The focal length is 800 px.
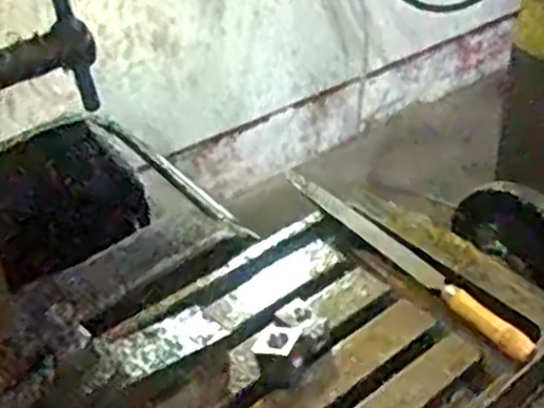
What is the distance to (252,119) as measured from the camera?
6.791 ft

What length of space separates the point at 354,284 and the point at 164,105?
4.415 feet

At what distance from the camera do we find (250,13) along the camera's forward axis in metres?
1.88

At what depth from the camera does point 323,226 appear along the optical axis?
0.69m

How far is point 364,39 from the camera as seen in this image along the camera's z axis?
2.19 m

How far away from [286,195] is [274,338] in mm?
1507

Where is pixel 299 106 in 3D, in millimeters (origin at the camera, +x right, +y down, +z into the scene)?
(76, -252, 2144)

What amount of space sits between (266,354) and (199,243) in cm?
14.6

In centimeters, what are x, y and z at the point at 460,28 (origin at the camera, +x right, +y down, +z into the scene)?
(55.7, -51.9, 236.6)

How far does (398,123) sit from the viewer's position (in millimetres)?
2445

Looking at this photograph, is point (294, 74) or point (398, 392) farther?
point (294, 74)

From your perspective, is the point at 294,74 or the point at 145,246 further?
the point at 294,74

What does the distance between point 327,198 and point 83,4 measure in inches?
44.63

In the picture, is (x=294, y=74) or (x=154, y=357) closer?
(x=154, y=357)

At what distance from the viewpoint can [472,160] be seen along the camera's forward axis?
96.37 inches

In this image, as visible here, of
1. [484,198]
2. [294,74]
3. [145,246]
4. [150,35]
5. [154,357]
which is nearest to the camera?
[154,357]

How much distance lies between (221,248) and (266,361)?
14.6 centimetres

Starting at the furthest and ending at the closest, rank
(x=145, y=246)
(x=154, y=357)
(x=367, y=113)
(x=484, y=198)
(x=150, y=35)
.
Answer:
(x=367, y=113) → (x=150, y=35) → (x=484, y=198) → (x=145, y=246) → (x=154, y=357)

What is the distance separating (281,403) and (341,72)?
166.9 cm

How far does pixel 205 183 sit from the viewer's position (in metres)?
2.10

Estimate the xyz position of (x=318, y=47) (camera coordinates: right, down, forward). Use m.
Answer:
(0.120, -0.388, 2.055)

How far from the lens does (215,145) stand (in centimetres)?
209.1

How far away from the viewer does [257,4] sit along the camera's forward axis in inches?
74.11
